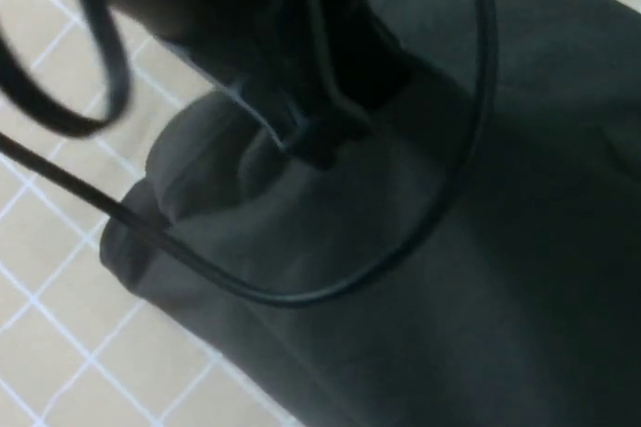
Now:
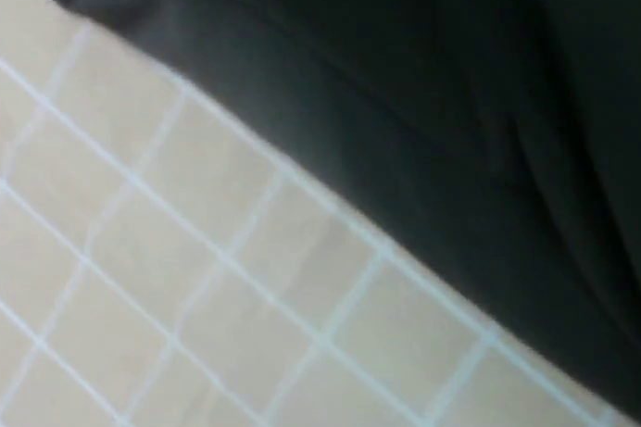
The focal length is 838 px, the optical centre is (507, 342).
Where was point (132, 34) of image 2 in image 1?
[180, 315]
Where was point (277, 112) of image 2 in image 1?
[289, 382]
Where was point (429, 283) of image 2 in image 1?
out of view
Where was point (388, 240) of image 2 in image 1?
out of view
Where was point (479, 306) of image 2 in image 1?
out of view
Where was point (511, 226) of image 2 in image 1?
out of view
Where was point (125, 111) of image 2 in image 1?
[159, 371]
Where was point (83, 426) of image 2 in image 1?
out of view
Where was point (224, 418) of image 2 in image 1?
out of view
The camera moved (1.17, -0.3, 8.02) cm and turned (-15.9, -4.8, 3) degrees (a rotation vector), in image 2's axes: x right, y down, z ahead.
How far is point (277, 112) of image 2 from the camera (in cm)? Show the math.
In image 1: (289, 382)
Lens distortion: small
Corrected for the turn = (289, 382) rotated by (15.9, 4.8, -3) degrees = (355, 157)
Disparity in x = 355 - 277 = 78 px
Pixels from centre = 355 - 507 = -152 px
Depth = (focal length × move right - pixels from centre × move ahead) / disparity = (838 × 1.17 - (-152) × 8.02) / 78 = (980.46 - (-1219.04)) / 78 = 2199.5 / 78 = 28.2 cm
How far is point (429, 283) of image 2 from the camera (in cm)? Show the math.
In image 1: out of view, so can't triangulate
Depth ≈ 29.1 cm
